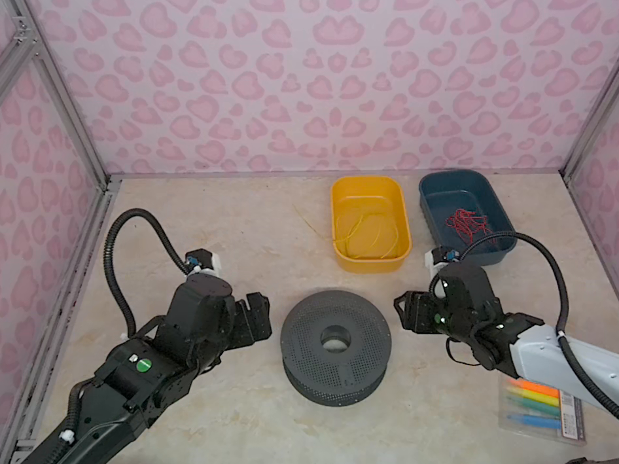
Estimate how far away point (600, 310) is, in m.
1.00
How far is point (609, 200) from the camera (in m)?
1.12
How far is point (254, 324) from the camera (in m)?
0.69
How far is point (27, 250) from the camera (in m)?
0.97
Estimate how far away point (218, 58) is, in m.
1.02
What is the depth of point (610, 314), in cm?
98.2
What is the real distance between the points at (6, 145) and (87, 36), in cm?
26.6
